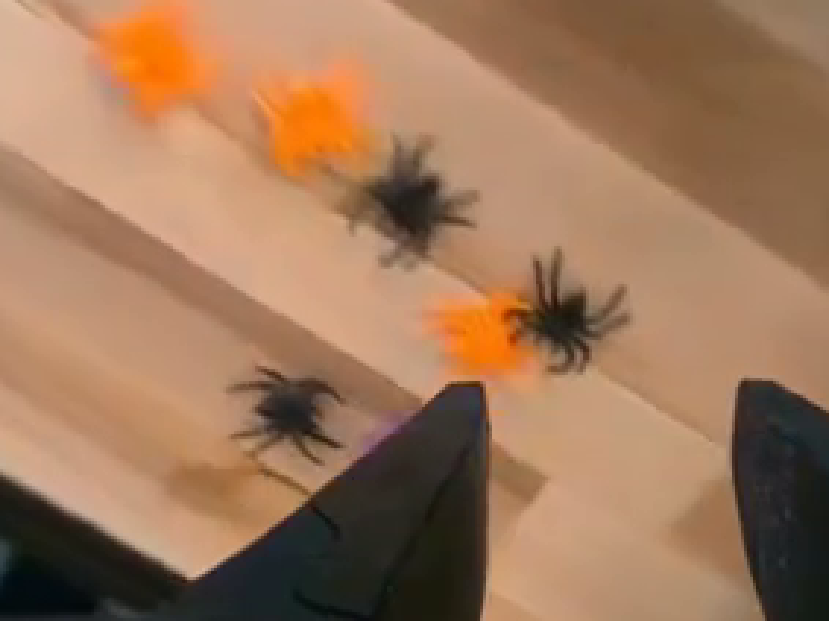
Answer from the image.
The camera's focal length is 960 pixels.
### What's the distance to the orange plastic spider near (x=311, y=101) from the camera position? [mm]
I'd estimate 242 millimeters.

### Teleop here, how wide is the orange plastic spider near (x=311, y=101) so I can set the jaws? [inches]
Roughly 0.9 inches.

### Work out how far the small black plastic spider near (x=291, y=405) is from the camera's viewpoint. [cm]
The camera is 27.2 centimeters from the small black plastic spider near (x=291, y=405).

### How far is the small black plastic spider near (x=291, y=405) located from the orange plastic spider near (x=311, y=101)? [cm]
It's about 8.8 centimeters.

